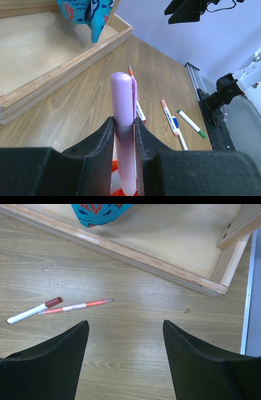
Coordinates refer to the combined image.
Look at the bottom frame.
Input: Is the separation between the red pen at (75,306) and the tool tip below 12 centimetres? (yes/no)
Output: no
